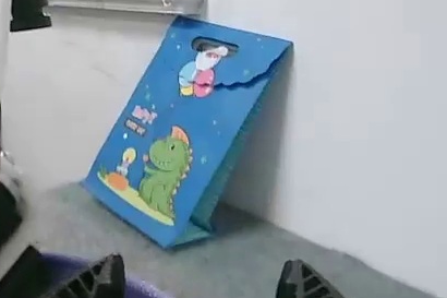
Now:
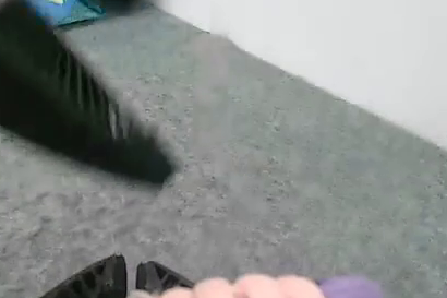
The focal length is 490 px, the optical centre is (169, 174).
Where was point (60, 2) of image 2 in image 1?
[171, 224]
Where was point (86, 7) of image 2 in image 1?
[197, 226]
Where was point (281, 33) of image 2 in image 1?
[423, 255]
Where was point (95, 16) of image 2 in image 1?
[206, 236]
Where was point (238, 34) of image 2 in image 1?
[367, 253]
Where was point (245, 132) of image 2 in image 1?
out of view
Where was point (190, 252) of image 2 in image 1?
out of view
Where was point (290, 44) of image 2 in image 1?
[436, 267]
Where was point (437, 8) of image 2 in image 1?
out of view
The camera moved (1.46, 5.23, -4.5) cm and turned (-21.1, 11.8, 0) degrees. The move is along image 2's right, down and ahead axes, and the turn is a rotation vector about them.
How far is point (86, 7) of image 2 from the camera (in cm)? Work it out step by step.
In image 1: (197, 226)
Lens distortion: small
With the camera's turn undone = (197, 226) rotated by (21.1, -11.8, 0) degrees = (94, 41)
Disparity in y = 41 − 7 = 34 px
Pixels from centre = 41 − 174 = -133 px
Depth = (focal length × move down − pixels from centre × move ahead) / disparity = (490 × 5.23 − (-133) × (-4.5)) / 34 = (2562.7 − 598.5) / 34 = 1964.2 / 34 = 57.8 cm
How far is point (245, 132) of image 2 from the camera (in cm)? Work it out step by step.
In image 1: out of view, so can't triangulate
Depth ≈ 47.0 cm
